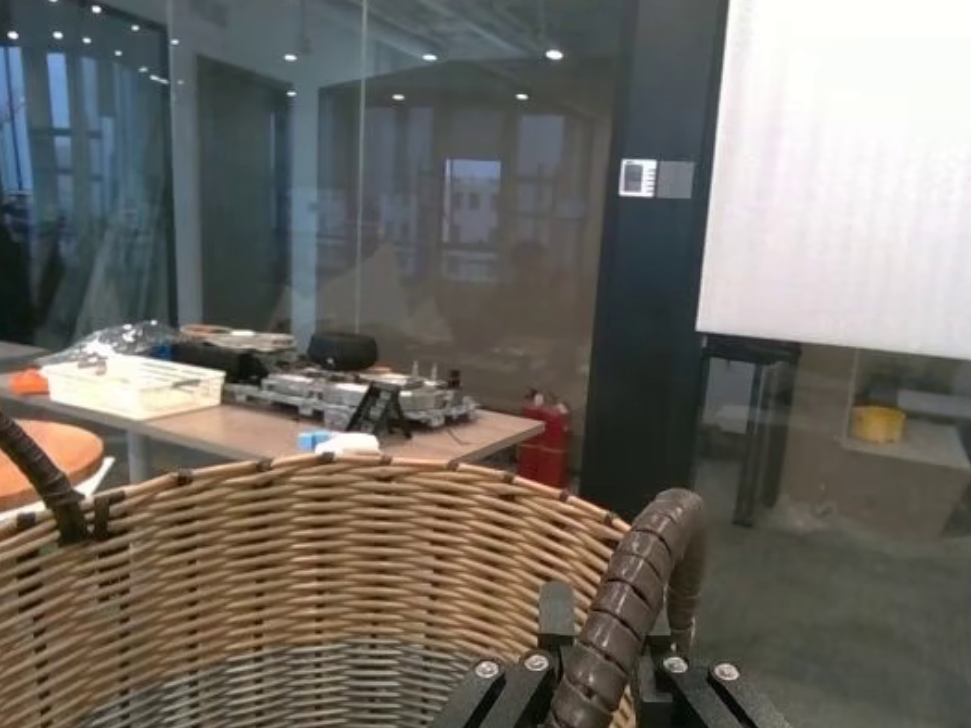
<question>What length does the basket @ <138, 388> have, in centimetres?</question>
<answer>42.1 cm end to end.</answer>
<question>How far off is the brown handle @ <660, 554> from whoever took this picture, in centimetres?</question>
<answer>I'd estimate 16.2 cm.</answer>
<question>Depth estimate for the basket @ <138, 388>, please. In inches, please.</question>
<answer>The basket @ <138, 388> sits about 66.1 in away.</answer>
